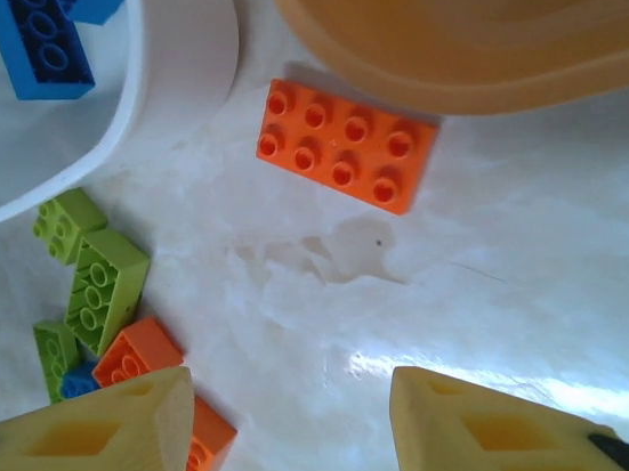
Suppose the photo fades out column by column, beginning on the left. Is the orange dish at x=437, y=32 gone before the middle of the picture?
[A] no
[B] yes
[A] no
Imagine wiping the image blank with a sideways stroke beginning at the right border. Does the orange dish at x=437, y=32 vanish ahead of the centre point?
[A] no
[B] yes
[B] yes
